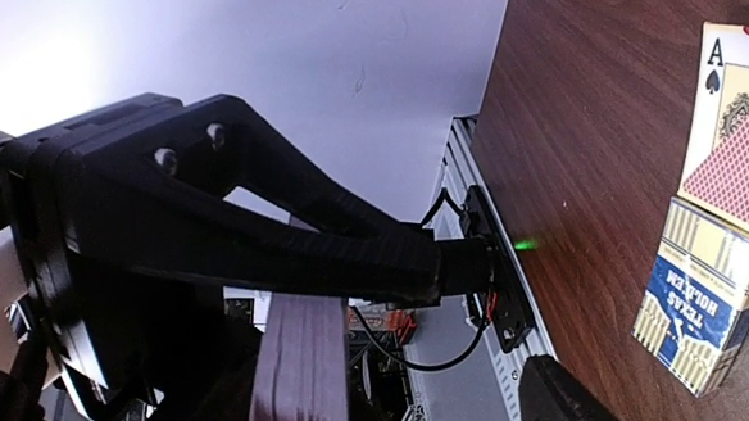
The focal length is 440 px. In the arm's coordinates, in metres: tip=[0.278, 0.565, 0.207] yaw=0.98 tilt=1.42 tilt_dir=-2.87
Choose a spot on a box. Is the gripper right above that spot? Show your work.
Box: pixel (713, 268)
Spot straight below the gripper: (403, 383)
Gap right in the picture: about -0.044 m, ignoring height (the point only appears right of the landing spot because of the viewpoint)
Gap up in the picture: about 0.016 m
Picture right, in the arm's axes = (cos(yaw), sin(yaw)) = (cos(0.98), sin(0.98)) = (0.557, 0.830)
Picture up, in the arm's axes = (-sin(yaw), cos(yaw)) = (-0.830, 0.557)
Move = gap right * picture right + gap up * picture up = -0.044 * (0.557, 0.830) + 0.016 * (-0.830, 0.557) = (-0.038, -0.028) m
Target = tip + move = (0.278, 0.565) + (-0.038, -0.028) = (0.240, 0.537) m
Length of the move = sqrt((-0.038)^2 + (-0.028)^2) = 0.047 m
Lined up (within 0.02 m)? 0.047 >= 0.02, so no
